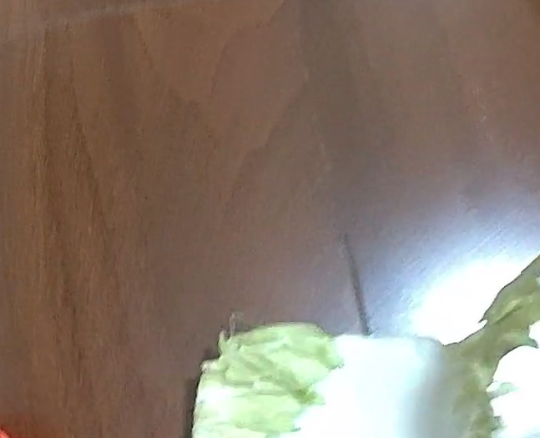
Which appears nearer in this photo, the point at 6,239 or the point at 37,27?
the point at 6,239

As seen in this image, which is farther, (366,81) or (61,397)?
(366,81)

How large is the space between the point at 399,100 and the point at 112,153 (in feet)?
0.27

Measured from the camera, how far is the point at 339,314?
152 mm

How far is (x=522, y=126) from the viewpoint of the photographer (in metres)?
0.18

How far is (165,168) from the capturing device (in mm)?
165

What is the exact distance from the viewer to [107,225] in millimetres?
159

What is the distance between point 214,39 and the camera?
182mm

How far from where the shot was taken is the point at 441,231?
161 mm

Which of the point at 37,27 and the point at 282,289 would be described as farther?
the point at 37,27

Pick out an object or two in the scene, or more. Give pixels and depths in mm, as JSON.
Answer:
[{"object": "brown wooden floor", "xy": [158, 108], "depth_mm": 172}]

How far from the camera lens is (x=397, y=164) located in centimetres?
16.8

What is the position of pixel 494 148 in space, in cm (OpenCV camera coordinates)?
(6.4, -2.1, 17.2)

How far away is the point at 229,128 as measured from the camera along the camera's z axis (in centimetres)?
17.1

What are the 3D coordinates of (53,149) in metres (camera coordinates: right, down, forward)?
(-0.060, -0.020, 0.167)

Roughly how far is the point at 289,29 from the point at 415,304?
9.0 centimetres

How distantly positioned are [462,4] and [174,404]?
5.97 inches

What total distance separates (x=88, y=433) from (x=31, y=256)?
4.8 centimetres
